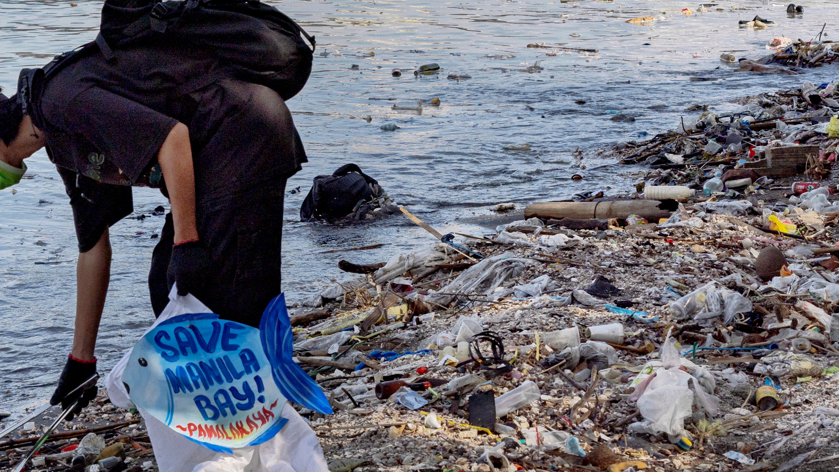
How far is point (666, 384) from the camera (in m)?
5.336
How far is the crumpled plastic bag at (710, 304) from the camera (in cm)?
643.8
